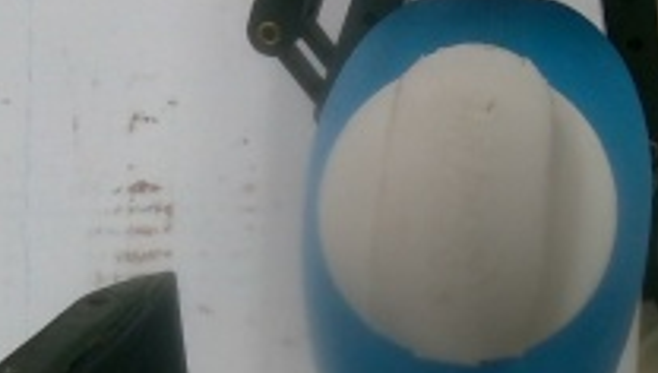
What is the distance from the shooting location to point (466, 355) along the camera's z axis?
0.083 meters

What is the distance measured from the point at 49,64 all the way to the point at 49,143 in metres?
0.040

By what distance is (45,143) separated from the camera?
1.206 ft

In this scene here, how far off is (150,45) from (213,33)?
3.3cm

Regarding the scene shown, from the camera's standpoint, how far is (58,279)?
36.0 centimetres

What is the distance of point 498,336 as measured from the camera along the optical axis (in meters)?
0.080

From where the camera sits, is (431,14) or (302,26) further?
(302,26)

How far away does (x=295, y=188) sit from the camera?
0.337m

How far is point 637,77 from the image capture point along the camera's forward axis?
137 mm

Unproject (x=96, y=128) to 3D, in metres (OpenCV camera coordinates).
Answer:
(-0.114, -0.028, 0.362)

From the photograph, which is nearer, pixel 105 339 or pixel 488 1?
pixel 105 339

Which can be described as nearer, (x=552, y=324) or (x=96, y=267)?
(x=552, y=324)

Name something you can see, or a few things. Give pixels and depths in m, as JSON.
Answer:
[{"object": "white cap", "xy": [466, 203], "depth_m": 0.076}]

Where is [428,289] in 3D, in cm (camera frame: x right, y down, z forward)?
(1.2, 1.2, 7.9)

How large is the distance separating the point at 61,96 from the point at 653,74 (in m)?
0.305

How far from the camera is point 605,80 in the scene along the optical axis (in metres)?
0.099

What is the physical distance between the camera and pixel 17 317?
364 millimetres

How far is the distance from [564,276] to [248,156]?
273mm
